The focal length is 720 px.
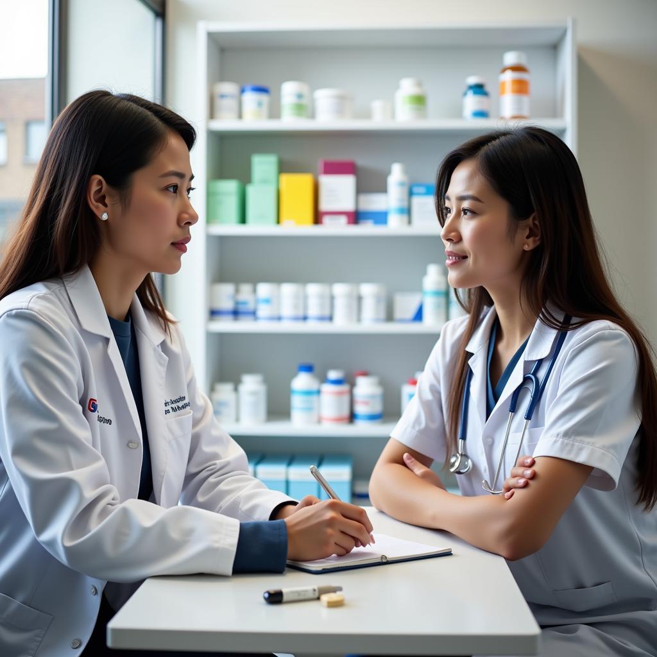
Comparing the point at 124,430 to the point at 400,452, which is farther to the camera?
the point at 400,452

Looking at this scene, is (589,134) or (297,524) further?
(589,134)

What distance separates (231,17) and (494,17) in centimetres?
98

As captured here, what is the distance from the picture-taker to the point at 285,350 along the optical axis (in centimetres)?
280

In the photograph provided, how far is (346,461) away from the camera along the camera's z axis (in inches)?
104

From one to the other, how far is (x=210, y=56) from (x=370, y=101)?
0.61 metres

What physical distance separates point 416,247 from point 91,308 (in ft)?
5.59

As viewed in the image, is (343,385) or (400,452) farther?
(343,385)

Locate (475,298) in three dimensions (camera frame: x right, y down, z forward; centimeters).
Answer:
(33, -7, 161)

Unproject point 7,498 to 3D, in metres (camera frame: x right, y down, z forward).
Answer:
(-0.50, 0.27, 1.13)

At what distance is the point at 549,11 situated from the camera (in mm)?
2631

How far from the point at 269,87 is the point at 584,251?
68.6 inches

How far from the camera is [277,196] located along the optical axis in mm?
2607

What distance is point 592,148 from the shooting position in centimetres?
264

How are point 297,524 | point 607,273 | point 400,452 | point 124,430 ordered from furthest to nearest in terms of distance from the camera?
point 607,273 → point 400,452 → point 124,430 → point 297,524

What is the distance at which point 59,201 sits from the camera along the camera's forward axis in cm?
125

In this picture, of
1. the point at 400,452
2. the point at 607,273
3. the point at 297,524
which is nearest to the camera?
the point at 297,524

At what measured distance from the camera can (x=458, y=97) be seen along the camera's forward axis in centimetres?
270

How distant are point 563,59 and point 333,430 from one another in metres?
1.53

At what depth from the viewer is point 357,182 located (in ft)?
8.98

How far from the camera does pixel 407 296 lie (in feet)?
8.61

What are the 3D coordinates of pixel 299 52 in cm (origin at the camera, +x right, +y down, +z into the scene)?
(-11, -104, 273)

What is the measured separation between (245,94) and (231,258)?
2.02 feet
